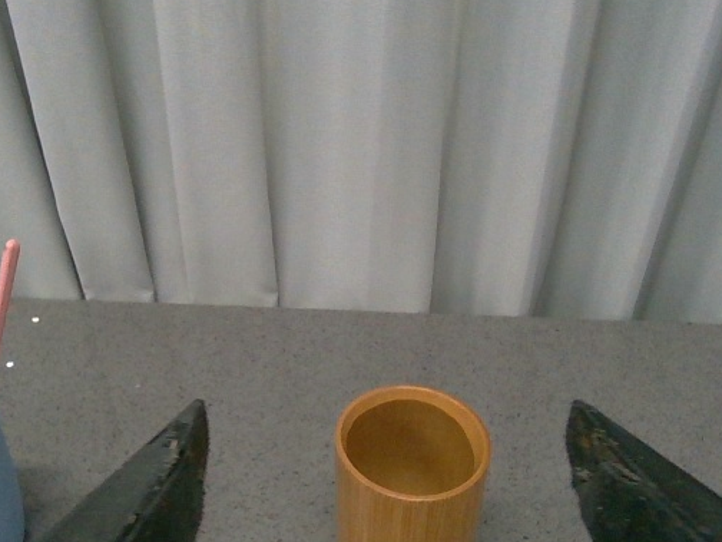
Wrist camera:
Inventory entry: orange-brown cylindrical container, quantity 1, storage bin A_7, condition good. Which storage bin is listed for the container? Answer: A_7
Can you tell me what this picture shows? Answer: An empty orange-brown cylindrical container stands on a grey surface between two dark gripper fingers, with a pale grey curtain behind and part of a blue object and a pink rod at the left edge.
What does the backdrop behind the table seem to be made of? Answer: Fabric, like a curtain
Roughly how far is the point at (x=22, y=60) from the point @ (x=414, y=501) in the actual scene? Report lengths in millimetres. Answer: Approx. 493 mm.
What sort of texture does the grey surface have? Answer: Finely speckled
